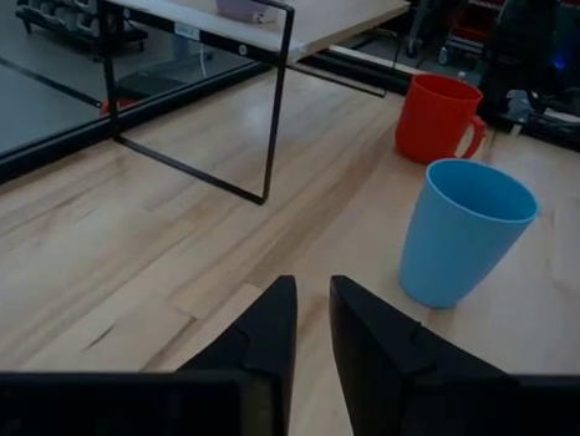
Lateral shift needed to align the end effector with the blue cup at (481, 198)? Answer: Should be 14.5 cm right.
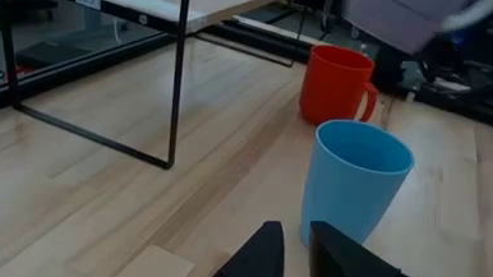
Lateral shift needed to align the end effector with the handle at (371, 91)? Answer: Should be 12.0 cm right.
